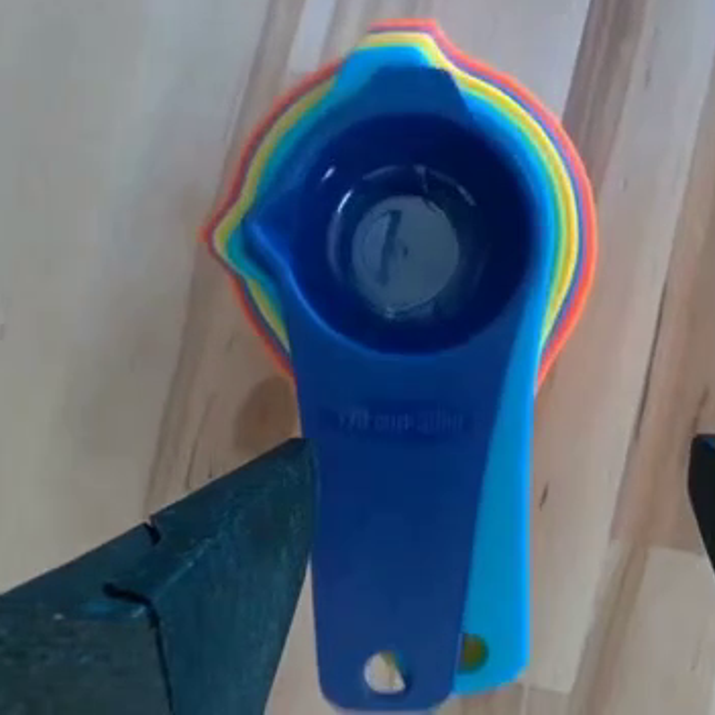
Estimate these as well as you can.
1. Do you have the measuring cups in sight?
Yes.
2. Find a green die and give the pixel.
I can't answer that: there isn't a green die in the photo.
